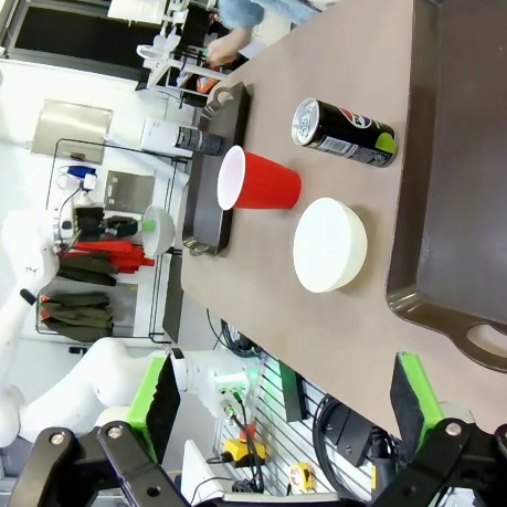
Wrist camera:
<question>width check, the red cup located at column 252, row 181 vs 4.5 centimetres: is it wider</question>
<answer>yes</answer>
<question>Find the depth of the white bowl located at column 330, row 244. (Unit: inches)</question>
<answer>18.1 inches</answer>
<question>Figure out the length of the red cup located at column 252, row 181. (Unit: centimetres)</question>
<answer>12.4 centimetres</answer>
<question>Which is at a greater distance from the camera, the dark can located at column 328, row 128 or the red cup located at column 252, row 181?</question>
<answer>the red cup</answer>
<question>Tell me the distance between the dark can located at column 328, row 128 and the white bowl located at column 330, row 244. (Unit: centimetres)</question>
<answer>13.6 centimetres</answer>
